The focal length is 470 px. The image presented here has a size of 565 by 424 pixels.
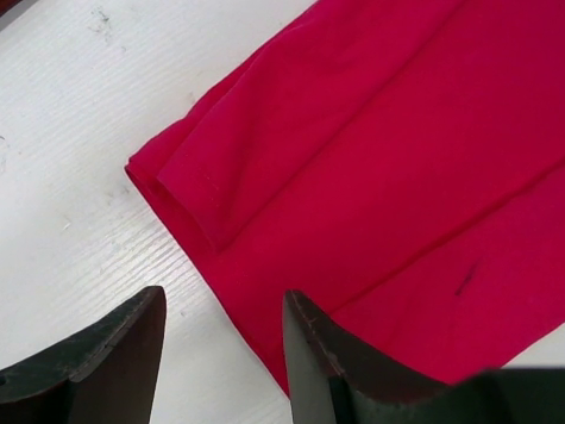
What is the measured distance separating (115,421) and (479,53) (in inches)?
11.10

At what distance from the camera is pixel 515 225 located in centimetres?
27.9

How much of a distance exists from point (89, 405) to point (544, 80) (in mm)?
304

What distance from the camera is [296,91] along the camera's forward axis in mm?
273

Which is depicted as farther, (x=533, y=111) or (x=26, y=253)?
(x=533, y=111)

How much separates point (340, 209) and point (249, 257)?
6.0 centimetres

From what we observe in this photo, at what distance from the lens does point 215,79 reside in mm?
281

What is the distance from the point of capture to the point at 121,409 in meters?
0.094

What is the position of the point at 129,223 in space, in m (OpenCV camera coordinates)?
(-0.092, 0.007, 0.271)

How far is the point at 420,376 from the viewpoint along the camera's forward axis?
8.1 cm

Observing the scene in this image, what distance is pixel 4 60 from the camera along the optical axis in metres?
0.273

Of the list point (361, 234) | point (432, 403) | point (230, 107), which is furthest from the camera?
point (361, 234)

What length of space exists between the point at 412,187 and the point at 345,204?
0.040m

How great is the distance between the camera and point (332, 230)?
0.900ft

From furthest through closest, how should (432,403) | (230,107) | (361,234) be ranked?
(361,234)
(230,107)
(432,403)

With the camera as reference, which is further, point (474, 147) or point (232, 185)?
point (474, 147)

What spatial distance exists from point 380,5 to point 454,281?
16.4cm

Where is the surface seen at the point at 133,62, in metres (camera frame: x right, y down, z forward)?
(-0.090, -0.090, 0.279)

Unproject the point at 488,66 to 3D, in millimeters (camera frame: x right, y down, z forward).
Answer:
(119, -84, 288)

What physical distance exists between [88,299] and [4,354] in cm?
6.2

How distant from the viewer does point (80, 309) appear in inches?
10.42

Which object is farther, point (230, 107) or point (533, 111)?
point (533, 111)

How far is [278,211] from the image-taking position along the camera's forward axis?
0.893 ft
